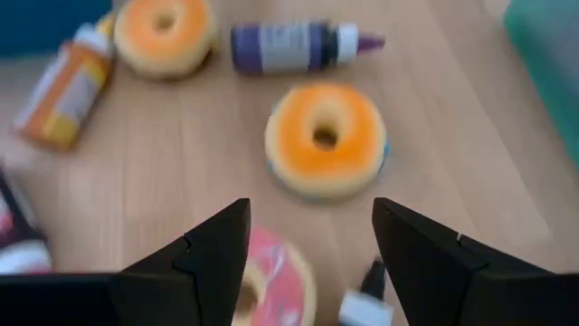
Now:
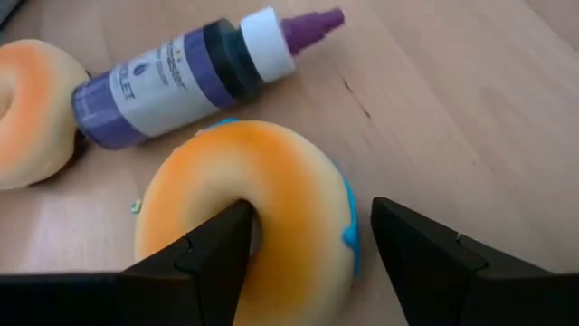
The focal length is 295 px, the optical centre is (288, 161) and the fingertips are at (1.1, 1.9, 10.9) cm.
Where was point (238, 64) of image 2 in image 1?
[333, 48]
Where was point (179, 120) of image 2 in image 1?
[284, 68]
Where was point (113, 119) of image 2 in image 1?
[252, 53]
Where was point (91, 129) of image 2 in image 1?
[238, 54]
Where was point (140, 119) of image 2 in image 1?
[268, 59]
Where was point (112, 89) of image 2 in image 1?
[257, 37]
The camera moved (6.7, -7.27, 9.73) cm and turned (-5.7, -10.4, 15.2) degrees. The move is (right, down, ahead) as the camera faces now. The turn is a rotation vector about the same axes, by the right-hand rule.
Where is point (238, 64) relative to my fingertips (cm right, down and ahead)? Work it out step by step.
Match in image 1: (333, 48)
Lens distortion: small
Corrected for the turn = (333, 48) rotated by (5.7, 10.4, -15.2) degrees = (354, -8)
Parallax in x = 354 − 238 = 116 px
Pixels from centre = 354 − 288 = 66 px
Depth = (focal length × move right − pixels from centre × move ahead) ÷ parallax = (295 × 6.7 − 66 × 9.73) ÷ 116 = (1976.5 − 642.18) ÷ 116 = 1334.32 ÷ 116 = 11.5 cm
Right of the camera = (x − centre x) × depth ÷ focal length = (238 − 288) × 11.5 ÷ 295 = -1.9 cm
Down from the camera = (y − centre y) × depth ÷ focal length = (64 − 161) × 11.5 ÷ 295 = -3.8 cm
From the fingertips = (right, down, depth) − fingertips = (-1.9, -3.8, 11.5) − (1.1, 1.9, 10.9) = (-3.0, -5.7, 0.6) cm
Between the fingers? no
